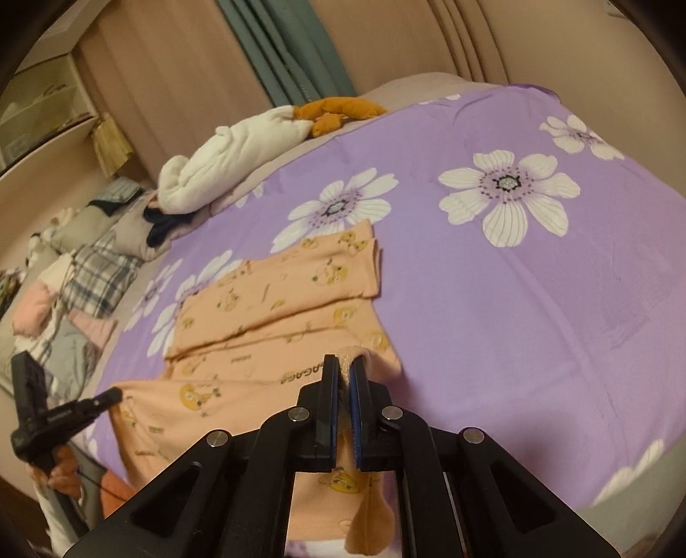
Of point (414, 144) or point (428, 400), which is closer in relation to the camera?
point (428, 400)

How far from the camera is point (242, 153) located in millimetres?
656

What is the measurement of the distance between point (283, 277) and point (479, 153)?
1.360 feet

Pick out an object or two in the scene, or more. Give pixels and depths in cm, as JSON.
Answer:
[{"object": "orange garment", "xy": [273, 309], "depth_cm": 31.5}, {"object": "white stuffed toy", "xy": [222, 163], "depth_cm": 64.2}, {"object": "purple flowered bedsheet", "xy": [537, 299], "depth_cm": 18.5}]

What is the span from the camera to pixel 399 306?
24.9cm

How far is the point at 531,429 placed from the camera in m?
0.127

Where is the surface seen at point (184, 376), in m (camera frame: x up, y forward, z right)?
(-0.112, 0.307, -0.219)

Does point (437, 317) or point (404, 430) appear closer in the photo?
point (404, 430)

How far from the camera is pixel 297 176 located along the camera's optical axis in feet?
2.039

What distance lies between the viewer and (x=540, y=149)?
0.324 metres

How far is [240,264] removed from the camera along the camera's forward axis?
0.467 metres

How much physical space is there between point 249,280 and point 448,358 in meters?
0.307

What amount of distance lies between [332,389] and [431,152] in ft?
1.695

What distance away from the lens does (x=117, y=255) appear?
871 mm

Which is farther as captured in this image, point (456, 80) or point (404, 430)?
point (456, 80)

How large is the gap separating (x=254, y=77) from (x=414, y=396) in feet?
5.084

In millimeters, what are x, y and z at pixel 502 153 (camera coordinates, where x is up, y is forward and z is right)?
(257, 365, 290)

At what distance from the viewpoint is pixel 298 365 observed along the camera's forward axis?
0.247 meters
